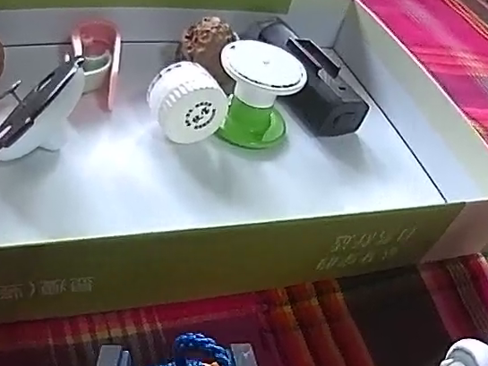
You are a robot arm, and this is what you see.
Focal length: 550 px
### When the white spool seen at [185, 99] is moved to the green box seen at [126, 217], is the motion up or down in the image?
down

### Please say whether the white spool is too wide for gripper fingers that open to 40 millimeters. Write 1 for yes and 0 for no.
0

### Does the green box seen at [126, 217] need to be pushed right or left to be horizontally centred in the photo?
right

